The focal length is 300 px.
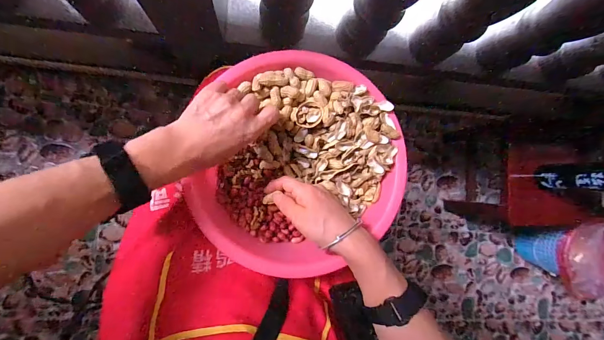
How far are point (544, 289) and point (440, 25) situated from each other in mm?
1102

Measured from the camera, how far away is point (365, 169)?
0.390m

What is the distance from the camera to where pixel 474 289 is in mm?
1092

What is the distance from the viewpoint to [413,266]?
1.038 meters

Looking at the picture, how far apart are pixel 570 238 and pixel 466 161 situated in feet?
1.143

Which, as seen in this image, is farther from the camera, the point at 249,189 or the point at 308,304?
the point at 249,189

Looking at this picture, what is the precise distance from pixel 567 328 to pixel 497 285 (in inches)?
16.15

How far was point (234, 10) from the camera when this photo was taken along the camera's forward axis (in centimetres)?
72.8

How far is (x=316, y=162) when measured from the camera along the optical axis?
0.406 m

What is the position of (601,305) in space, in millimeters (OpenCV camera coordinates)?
(1174, 530, 1194)

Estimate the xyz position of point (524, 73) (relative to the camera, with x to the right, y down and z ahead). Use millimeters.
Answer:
(581, -253, 795)

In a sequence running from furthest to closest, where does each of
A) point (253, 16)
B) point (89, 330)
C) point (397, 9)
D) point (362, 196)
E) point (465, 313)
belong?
point (465, 313) → point (253, 16) → point (397, 9) → point (362, 196) → point (89, 330)

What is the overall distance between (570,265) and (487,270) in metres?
0.241

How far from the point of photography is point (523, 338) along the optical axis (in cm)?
115.2

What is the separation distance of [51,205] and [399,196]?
1.107 ft

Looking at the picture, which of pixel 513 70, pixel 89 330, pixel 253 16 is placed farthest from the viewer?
pixel 513 70

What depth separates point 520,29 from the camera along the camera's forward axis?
0.691 meters

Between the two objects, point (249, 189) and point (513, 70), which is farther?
point (513, 70)

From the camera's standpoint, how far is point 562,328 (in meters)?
1.202

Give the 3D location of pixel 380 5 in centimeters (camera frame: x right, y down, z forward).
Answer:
(14.6, -30.8, 56.9)

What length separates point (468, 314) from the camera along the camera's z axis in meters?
1.088

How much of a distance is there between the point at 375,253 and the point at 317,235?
65mm

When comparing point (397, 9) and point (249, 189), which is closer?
point (249, 189)
